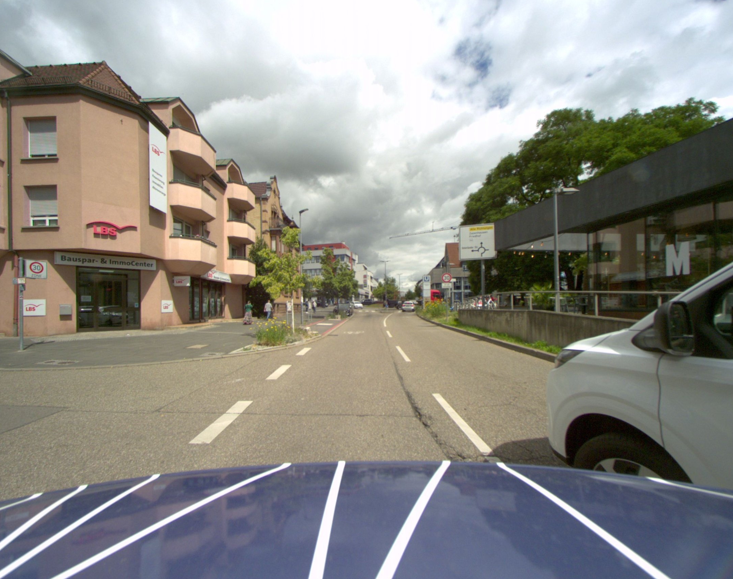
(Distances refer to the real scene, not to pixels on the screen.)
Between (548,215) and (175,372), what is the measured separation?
45.0 feet

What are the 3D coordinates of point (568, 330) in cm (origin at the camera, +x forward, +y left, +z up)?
(812, -500, -105)

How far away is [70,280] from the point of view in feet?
40.1

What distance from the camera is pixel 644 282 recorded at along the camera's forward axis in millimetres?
10479

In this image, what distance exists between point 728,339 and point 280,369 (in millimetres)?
7673

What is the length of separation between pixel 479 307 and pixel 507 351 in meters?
9.30

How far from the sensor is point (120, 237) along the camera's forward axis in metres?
12.5

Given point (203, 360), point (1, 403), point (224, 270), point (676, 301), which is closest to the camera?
point (1, 403)

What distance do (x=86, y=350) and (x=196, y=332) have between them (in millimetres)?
5349

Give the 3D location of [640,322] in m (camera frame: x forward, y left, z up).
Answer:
(9.85, -8.06, -1.00)

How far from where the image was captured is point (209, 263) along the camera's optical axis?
16.6m

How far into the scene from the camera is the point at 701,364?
1452 millimetres

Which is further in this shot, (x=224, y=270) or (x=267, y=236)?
(x=267, y=236)

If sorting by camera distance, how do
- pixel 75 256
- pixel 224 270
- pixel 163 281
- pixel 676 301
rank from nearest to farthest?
pixel 676 301 → pixel 75 256 → pixel 163 281 → pixel 224 270

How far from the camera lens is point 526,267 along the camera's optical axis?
88.8 ft

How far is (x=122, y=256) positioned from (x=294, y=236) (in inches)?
316

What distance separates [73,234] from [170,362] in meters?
8.04

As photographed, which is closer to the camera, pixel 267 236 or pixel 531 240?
pixel 531 240

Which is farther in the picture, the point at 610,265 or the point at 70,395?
the point at 610,265

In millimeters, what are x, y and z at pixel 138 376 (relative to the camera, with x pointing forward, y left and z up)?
(6855, 5460, -2078)

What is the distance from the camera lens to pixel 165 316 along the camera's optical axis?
48.7ft

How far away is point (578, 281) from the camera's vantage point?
31.1 m

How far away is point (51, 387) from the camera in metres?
5.98
